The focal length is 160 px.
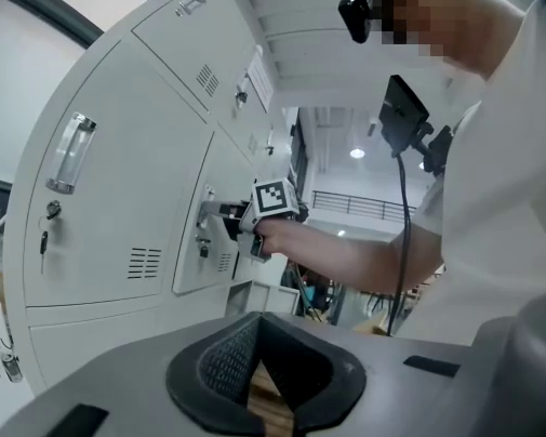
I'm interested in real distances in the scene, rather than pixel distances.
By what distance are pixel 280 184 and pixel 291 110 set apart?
283.1 centimetres

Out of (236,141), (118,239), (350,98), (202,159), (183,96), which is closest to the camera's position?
(118,239)

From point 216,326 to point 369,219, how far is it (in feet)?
22.436

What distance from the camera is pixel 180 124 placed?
28.9 centimetres

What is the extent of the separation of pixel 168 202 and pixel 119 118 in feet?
0.594

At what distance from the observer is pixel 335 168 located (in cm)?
646.0

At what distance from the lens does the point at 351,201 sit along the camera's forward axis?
614.7 centimetres

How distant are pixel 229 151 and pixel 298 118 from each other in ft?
15.344

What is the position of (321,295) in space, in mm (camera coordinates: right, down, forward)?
(468, 716, 1420)

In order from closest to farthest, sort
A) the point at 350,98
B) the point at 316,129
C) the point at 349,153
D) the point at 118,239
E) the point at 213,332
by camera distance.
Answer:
the point at 213,332 → the point at 118,239 → the point at 350,98 → the point at 316,129 → the point at 349,153

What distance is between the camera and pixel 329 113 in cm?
412.0

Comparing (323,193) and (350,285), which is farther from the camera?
(323,193)

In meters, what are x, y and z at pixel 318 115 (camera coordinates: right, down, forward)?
(1.339, -2.964, 4.306)

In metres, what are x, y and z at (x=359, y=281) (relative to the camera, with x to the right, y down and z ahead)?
(0.170, 0.119, 0.289)

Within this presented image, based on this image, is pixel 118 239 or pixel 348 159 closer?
pixel 118 239

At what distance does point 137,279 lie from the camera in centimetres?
23.9

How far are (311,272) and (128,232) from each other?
1.529 meters

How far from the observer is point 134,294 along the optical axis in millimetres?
230

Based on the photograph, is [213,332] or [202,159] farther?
[202,159]

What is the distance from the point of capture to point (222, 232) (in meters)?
0.491

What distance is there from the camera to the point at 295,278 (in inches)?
49.84

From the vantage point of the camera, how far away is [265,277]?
890 mm

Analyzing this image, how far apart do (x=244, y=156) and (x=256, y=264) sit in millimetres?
529
